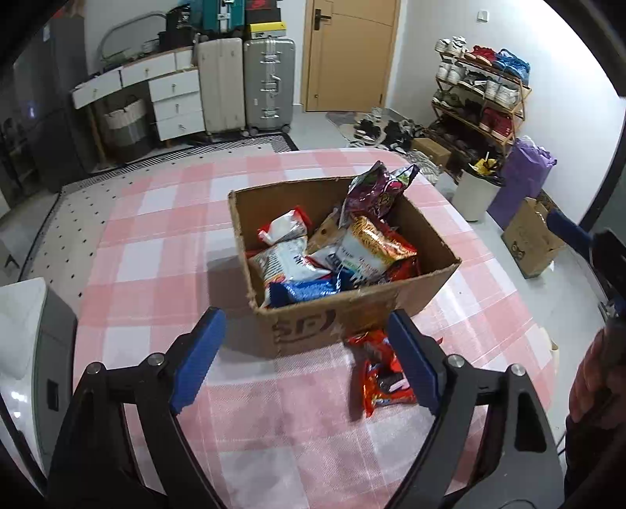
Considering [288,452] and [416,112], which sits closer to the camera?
[288,452]

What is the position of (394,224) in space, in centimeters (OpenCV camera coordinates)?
(12.1, -3.0, 31.5)

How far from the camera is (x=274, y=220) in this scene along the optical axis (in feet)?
0.982

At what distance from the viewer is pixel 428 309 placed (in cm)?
30.5

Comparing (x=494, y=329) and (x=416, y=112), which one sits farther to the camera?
(x=416, y=112)

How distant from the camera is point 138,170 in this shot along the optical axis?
4.629ft

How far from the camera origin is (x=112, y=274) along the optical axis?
30.5 cm

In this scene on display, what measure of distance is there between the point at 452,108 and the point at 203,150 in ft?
6.376

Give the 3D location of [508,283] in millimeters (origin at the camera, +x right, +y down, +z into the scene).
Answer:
(395, 71, 344)

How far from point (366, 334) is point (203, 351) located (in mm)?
215

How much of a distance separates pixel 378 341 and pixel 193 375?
0.702 feet

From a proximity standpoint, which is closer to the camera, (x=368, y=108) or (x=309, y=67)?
(x=309, y=67)

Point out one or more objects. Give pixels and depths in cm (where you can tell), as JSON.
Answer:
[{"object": "bin", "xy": [475, 192], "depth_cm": 112.3}, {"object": "white appliance", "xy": [24, 313]}, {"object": "shoe rack", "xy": [481, 98]}, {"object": "pink checked table", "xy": [157, 251], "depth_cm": 34.6}, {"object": "purple bag", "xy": [376, 192], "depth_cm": 26.1}, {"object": "brown cardboard box", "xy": [344, 317], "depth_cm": 21.0}]

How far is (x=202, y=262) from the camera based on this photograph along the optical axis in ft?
1.118

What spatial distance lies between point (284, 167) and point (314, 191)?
0.831ft

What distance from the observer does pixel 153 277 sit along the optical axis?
1.023ft

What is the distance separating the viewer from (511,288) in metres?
0.335

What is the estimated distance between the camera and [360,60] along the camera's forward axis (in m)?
2.034
